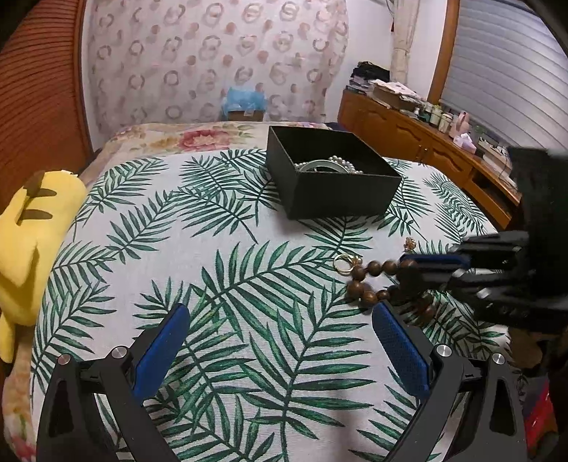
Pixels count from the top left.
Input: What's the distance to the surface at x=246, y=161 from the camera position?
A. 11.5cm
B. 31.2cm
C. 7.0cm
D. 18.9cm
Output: B. 31.2cm
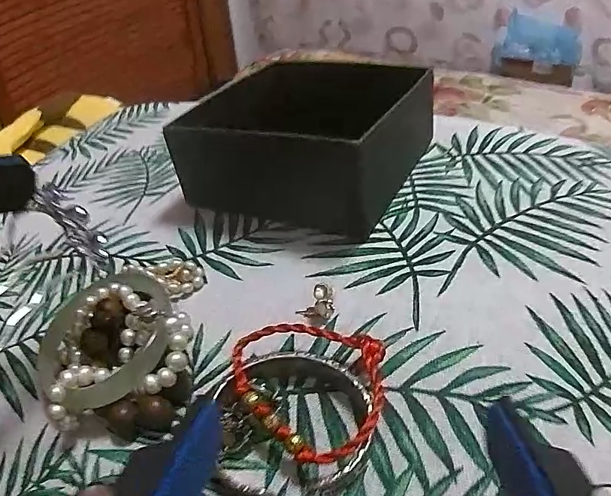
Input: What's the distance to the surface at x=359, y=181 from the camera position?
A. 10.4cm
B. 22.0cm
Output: B. 22.0cm
